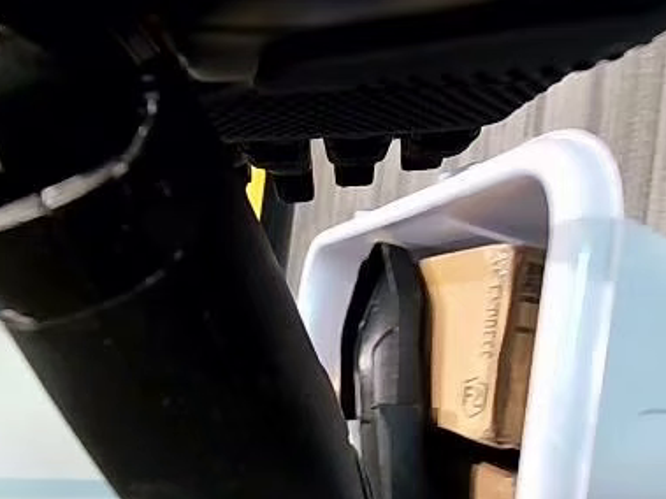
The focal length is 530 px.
Query: Check: the spot at pixel 401,348 nearer than 200 millimetres to camera?
Result: No
Query: Range to the spot at pixel 621,118?
Result: Approximately 846 millimetres
Query: Under 200 millimetres from the camera, the spot at pixel 466,468?
Result: No
Query: Is the spot at pixel 433,308 nearer the camera than the spot at pixel 324,88 is?
Result: No
Query: Measure the straight-line distance from the spot at pixel 433,308 to the spot at pixel 190,396.
Result: Approximately 395 millimetres
Query: How far is the spot at pixel 382,313 located from the spot at pixel 621,118?
Result: Approximately 592 millimetres
Query: Kindly provide the distance between the spot at pixel 401,348 and the spot at pixel 324,88.
Result: Approximately 383 millimetres
Query: camera to the spot at pixel 382,313 distance pls
Result: Approximately 459 millimetres
